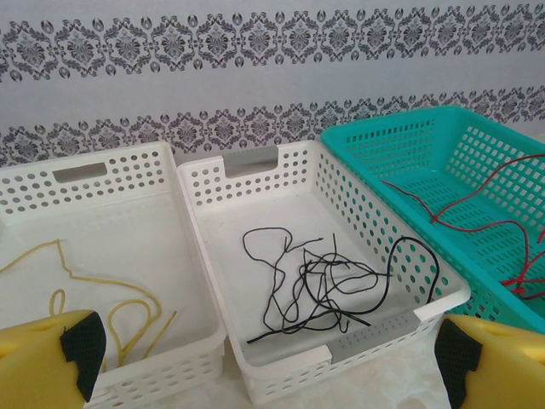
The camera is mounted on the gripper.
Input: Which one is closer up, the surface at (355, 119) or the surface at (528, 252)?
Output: The surface at (528, 252)
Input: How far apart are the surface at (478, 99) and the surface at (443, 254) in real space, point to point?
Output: 45.2 cm
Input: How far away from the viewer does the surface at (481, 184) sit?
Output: 49.5 cm
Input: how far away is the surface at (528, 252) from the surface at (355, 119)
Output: 31.8 cm
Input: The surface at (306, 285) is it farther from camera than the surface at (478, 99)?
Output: No
